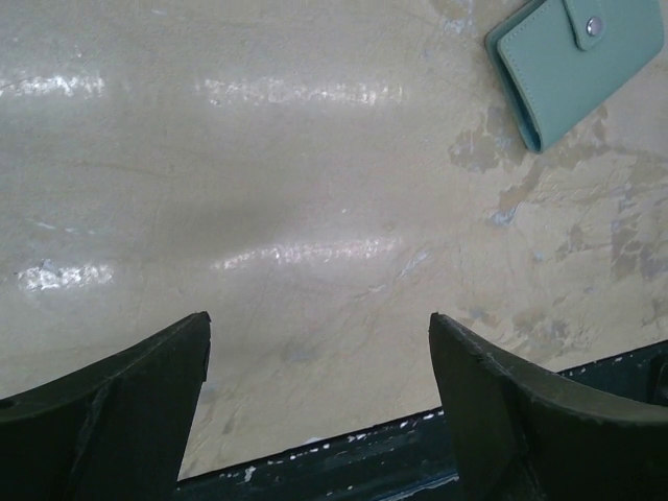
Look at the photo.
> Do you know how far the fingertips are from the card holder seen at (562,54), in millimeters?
205 mm
